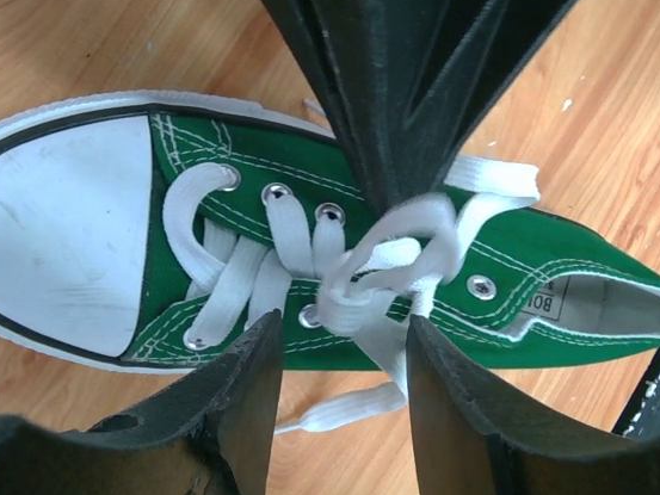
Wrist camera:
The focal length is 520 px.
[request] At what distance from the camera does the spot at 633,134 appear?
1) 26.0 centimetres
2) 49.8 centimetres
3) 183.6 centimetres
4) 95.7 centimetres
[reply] 1) 26.0 centimetres
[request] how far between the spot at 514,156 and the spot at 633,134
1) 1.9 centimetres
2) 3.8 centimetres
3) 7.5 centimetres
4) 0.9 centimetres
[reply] 3) 7.5 centimetres
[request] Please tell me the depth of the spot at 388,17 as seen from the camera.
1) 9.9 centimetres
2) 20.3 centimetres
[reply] 1) 9.9 centimetres
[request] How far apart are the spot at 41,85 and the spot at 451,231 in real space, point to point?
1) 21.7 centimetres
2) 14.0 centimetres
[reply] 2) 14.0 centimetres
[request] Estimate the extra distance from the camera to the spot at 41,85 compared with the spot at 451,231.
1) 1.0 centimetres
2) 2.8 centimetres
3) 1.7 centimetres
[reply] 2) 2.8 centimetres
